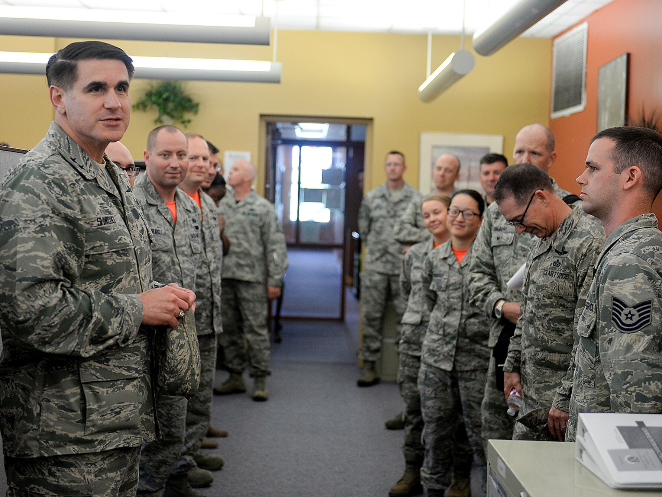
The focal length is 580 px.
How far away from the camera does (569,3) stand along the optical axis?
4663mm

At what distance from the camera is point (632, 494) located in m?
1.05

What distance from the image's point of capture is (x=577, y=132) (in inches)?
200

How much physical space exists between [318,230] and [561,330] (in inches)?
216

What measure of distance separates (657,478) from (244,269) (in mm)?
3595

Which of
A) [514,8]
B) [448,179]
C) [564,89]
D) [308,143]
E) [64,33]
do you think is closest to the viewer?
[514,8]

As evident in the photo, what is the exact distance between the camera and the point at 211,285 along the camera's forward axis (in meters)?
2.92

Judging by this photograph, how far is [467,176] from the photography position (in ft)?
18.8

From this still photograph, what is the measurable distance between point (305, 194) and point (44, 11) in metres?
4.12

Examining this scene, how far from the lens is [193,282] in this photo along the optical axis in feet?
8.74

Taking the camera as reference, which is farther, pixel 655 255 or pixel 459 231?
pixel 459 231

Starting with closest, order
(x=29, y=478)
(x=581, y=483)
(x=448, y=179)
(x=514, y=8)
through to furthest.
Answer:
(x=581, y=483) < (x=29, y=478) < (x=514, y=8) < (x=448, y=179)

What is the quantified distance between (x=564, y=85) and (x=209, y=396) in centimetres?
428

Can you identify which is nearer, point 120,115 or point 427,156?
point 120,115

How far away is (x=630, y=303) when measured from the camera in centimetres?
130

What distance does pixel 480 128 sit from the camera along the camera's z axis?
5.70m

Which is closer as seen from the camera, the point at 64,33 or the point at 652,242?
the point at 652,242

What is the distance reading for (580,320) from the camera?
1503 mm

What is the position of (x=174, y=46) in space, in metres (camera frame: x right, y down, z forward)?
(-1.50, -1.93, 5.59)

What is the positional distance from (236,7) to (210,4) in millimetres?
214

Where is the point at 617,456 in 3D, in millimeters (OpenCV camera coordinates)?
(537, 389, 1086)

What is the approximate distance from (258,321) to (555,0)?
2939 mm

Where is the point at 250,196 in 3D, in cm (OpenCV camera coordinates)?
(-63, -41, 458)
